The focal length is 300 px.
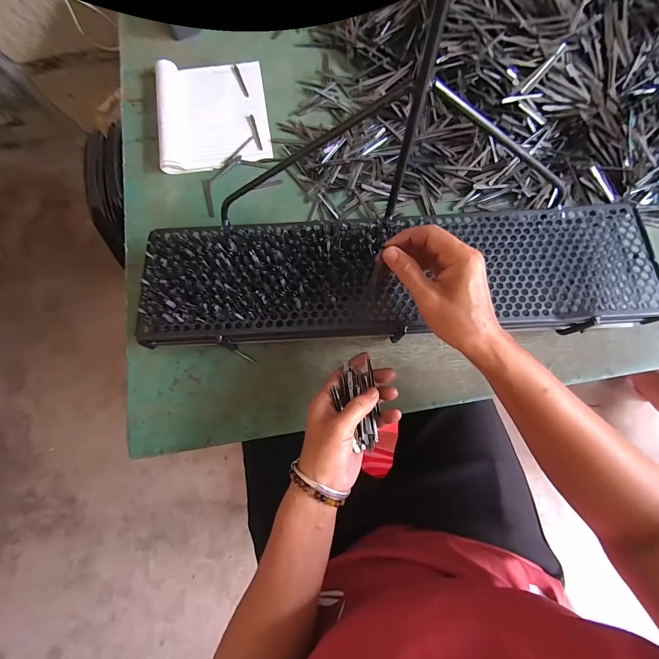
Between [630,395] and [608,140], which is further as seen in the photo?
[630,395]

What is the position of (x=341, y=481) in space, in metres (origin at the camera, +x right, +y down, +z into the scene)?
(0.011, 0.142, 0.280)

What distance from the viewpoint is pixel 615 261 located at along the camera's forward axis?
354mm

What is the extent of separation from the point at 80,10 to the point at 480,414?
1.09 metres

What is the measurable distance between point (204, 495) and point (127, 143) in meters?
0.93

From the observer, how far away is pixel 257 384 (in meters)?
0.39

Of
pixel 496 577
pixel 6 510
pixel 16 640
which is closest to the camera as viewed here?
pixel 496 577

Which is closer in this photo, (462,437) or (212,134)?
(462,437)

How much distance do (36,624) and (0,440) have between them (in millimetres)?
577

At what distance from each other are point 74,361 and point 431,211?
1196 mm

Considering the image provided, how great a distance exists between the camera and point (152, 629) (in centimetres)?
88.2

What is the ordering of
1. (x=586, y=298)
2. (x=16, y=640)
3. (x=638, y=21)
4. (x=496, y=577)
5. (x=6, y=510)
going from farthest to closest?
(x=6, y=510) → (x=16, y=640) → (x=638, y=21) → (x=586, y=298) → (x=496, y=577)

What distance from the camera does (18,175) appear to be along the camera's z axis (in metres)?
1.18

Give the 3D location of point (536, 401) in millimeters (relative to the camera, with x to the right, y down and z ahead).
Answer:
(172, 60, 250)

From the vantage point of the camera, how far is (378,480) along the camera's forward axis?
434 mm

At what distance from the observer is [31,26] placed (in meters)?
0.77

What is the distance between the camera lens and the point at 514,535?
0.36 meters

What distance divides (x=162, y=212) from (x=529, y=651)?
1.974ft

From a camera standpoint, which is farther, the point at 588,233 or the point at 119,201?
the point at 119,201

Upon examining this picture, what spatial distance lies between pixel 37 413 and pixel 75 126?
1008mm

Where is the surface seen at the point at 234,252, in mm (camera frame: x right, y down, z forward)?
(-110, -89, 348)

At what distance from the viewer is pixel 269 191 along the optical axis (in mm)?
459

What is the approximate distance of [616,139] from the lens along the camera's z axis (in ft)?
1.39
